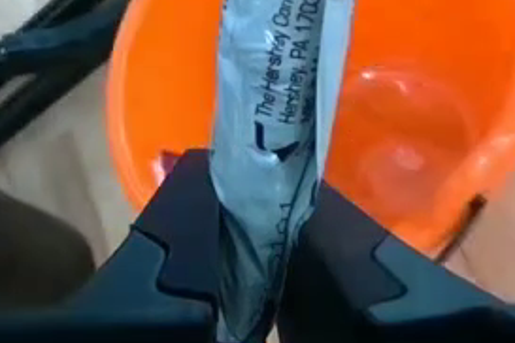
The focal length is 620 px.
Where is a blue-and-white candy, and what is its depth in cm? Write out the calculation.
Location: (289, 32)
Opposite edges: (218, 47), (343, 65)
Apparent size = sqrt((343 - 218)^2 + (65 - 47)^2) = 126 px
Physical size ≈ 1.7 cm
Depth = focal length * physical size / apparent size = 620 * 1.7 / 126 = 8.4 cm
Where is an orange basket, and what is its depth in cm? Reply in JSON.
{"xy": [429, 49], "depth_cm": 30.0}
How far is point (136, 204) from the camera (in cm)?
22.8
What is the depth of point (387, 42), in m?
0.31
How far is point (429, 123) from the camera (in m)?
0.30
